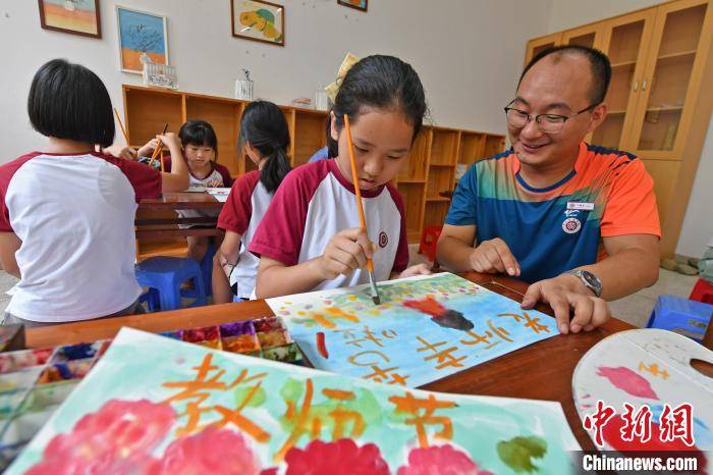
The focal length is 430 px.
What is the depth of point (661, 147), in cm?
317.1
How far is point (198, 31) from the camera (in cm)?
261.1
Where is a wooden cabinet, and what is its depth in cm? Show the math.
Position in the image: (309, 140)
Endpoints: (125, 109), (501, 149)
Span in pixels = sqrt((501 - 125)^2 + (149 - 109)^2) = 378 px
Actual span ≈ 285.3 cm
Depth = focal length * actual span / span in pixels = 430 * 285.3 / 378 = 324.5 cm
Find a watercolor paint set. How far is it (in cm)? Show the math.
Position in the image: (245, 338)
Endpoints: (160, 333), (296, 346)
Span in pixels = sqrt((296 - 160)^2 + (346 - 333)^2) = 137 px
Actual span ≈ 14.8 cm
Depth = focal length * actual span / span in pixels = 430 * 14.8 / 137 = 46.5 cm
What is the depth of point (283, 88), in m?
2.991
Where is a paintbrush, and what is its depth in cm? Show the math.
Position in the image: (361, 210)
Endpoints: (344, 114), (377, 304)
Span in pixels = sqrt((377 - 344)^2 + (304 - 114)^2) = 193 px
Actual span ≈ 29.1 cm
Depth = focal length * actual span / span in pixels = 430 * 29.1 / 193 = 64.8 cm
